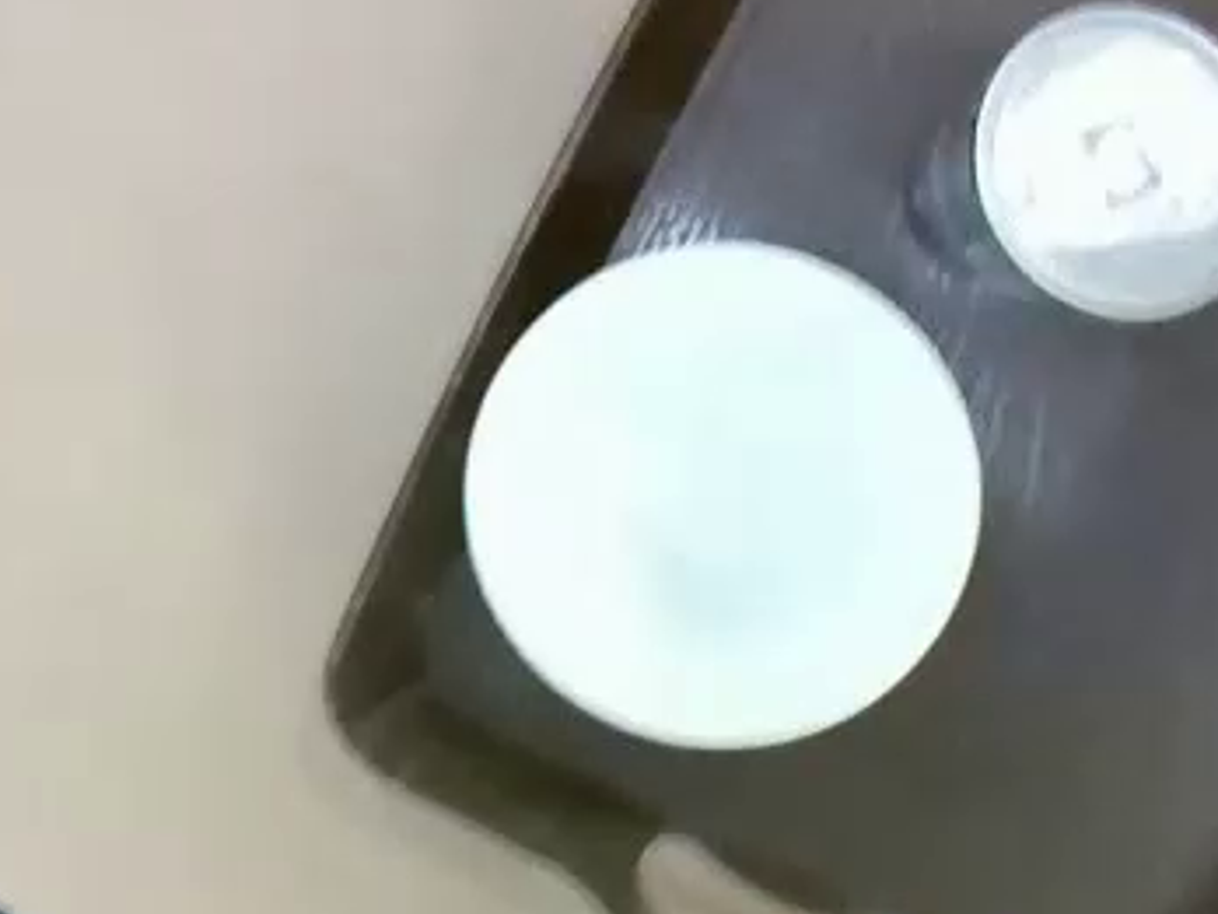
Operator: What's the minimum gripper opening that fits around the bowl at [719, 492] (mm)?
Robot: To grasp the bowl at [719, 492], the gripper must open about 115 millimeters.
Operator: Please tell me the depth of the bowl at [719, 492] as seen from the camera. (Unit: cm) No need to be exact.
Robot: The bowl at [719, 492] has a depth from the camera of 28 centimeters.
